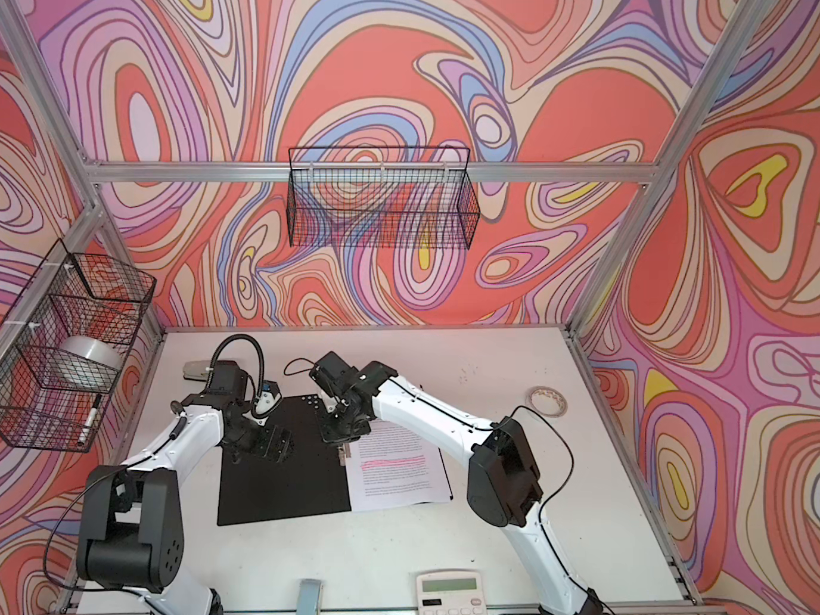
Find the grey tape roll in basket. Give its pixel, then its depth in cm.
(109, 357), 75.0 cm
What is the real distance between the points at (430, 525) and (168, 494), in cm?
57.9
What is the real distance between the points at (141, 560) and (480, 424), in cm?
43.4
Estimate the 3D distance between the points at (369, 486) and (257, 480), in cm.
24.1
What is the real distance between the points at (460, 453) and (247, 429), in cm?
38.4
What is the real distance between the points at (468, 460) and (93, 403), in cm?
63.4
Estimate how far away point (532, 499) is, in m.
0.611
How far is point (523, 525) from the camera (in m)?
0.592
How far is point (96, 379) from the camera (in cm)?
75.0
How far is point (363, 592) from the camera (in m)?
0.800
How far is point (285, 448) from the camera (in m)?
0.829
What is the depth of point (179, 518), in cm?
49.8
